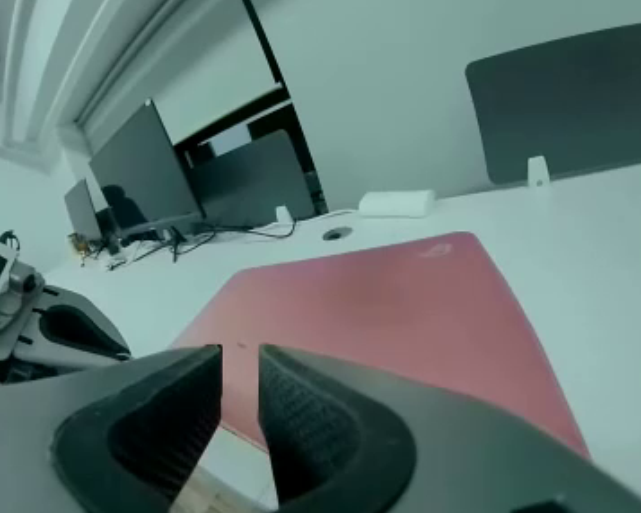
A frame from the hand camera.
[request] Okay, pixel column 17, row 83 versus the mat @ column 383, row 311: which one's closer to the camera?
[reply] the mat @ column 383, row 311
[request] Okay, pixel column 246, row 284 versus pixel column 227, row 162: which one's closer to the camera?
[reply] pixel column 246, row 284
[request] Okay, pixel column 239, row 119 versus pixel column 381, row 196: which one's closer to the camera?
[reply] pixel column 381, row 196
[request] Okay, pixel column 29, row 246 versus pixel column 56, row 49: which one's closer to the camera?
[reply] pixel column 56, row 49
